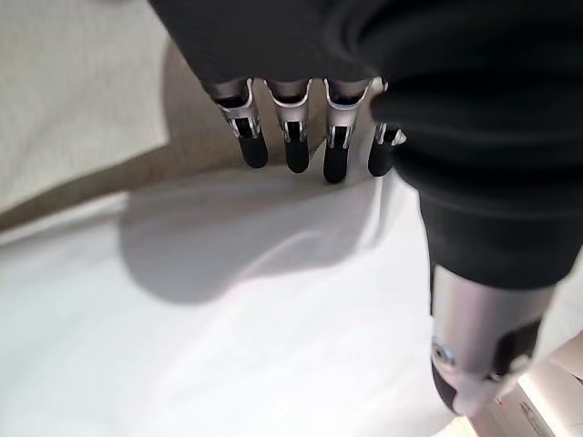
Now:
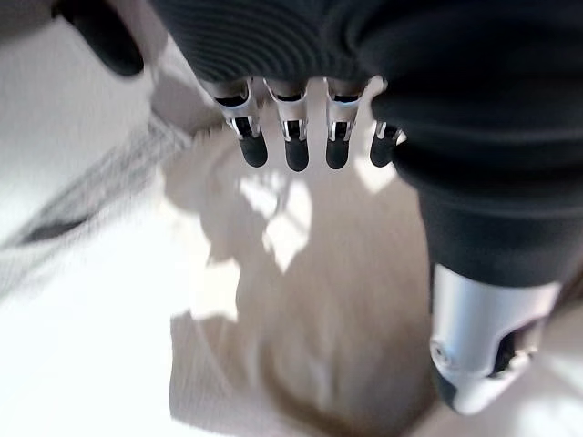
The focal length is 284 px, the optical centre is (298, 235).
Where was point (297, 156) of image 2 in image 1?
on the gripper
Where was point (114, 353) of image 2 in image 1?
out of view
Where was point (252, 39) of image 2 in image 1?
on the gripper
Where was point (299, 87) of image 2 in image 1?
on the gripper
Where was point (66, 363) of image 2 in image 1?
out of view
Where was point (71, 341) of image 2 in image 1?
out of view
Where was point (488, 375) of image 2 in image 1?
on the gripper
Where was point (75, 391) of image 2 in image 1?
out of view
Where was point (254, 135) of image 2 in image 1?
on the gripper
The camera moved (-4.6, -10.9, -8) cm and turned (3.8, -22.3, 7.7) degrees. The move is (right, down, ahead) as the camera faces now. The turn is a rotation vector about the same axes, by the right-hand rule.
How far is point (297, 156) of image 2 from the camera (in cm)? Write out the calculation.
In image 1: it moves with the camera, so can't triangulate
Depth ≈ 18.3 cm
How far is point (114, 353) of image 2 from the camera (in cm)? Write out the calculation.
In image 1: out of view, so can't triangulate
Depth ≈ 39.4 cm
